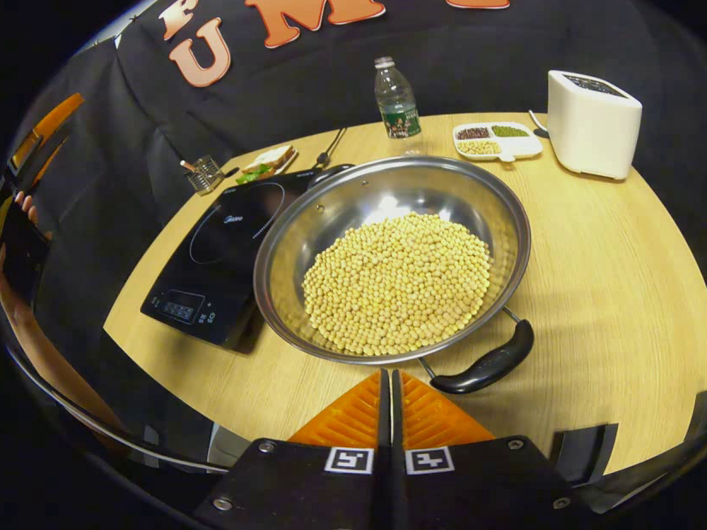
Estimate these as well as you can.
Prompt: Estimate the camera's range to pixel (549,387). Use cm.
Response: around 14.4 cm

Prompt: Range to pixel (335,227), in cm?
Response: around 30.5 cm

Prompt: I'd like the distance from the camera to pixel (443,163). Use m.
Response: around 0.248 m

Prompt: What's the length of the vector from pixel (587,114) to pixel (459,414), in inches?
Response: around 15.0 in

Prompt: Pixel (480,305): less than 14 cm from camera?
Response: nope

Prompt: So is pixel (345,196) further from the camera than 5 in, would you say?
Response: yep

